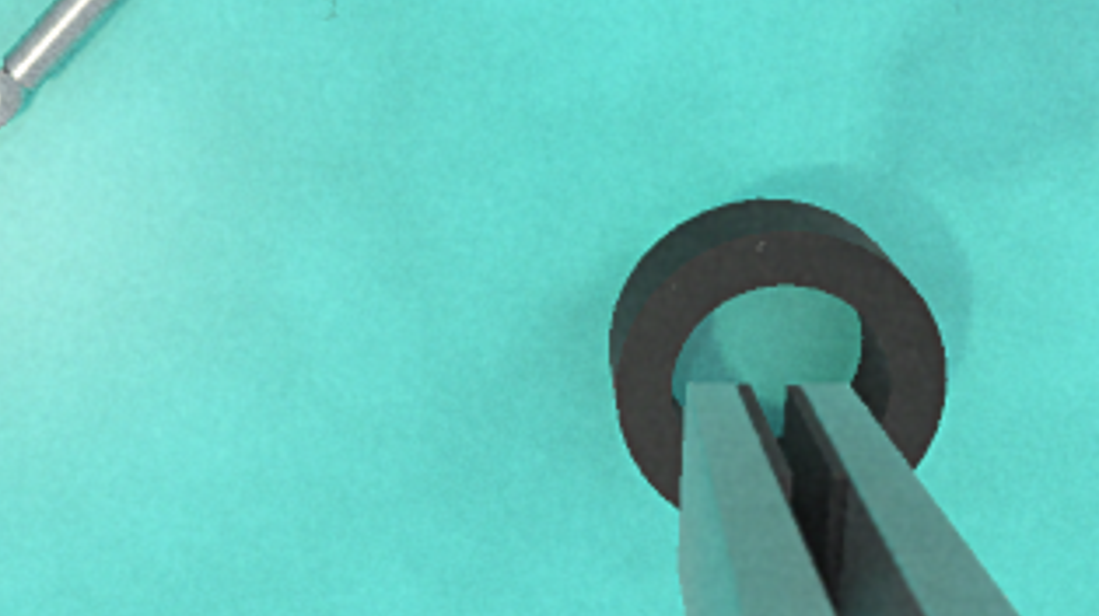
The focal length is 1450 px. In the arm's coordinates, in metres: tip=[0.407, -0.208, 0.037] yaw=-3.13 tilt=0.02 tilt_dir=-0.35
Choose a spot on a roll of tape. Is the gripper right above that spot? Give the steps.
Roll of tape: pixel (743, 260)
Where the gripper would land: (694, 296)
Offset right in the picture ≈ 0.006 m
Offset up in the picture ≈ 0.005 m
Picture right, in the arm's axes = (cos(yaw), sin(yaw)) = (cos(-3.13), sin(-3.13)) = (-1.000, -0.012)
Picture up, in the arm's axes = (-sin(yaw), cos(yaw)) = (0.012, -1.000)
Move = offset right × picture right + offset up × picture up = 0.006 × (-1.000, -0.012) + 0.005 × (0.012, -1.000) = (-0.006, -0.005) m
Goal = tip + move = (0.407, -0.208) + (-0.006, -0.005) = (0.401, -0.213) m
Distance to move = √((-0.006)² + (-0.005)²) = 0.008 m
Lined up (within 0.02 m)? 0.008 < 0.02, so yes
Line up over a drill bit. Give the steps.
Drill bit: pixel (22, 71)
Where the gripper would land: (694, 296)
Offset right in the picture ≈ -0.099 m
Offset up in the picture ≈ 0.029 m
Picture right, in the arm's axes = (cos(yaw), sin(yaw)) = (cos(-3.13), sin(-3.13)) = (-1.000, -0.012)
Picture up, in the arm's axes = (-sin(yaw), cos(yaw)) = (0.012, -1.000)
Move = offset right × picture right + offset up × picture up = -0.099 × (-1.000, -0.012) + 0.029 × (0.012, -1.000) = (0.099, -0.028) m
Goal = tip + move = (0.407, -0.208) + (0.099, -0.028) = (0.506, -0.236) m
Distance to move = √(0.099² + (-0.028)²) = 0.103 m
Already lined up (within 0.02 m)? 0.103 ≥ 0.02, so no
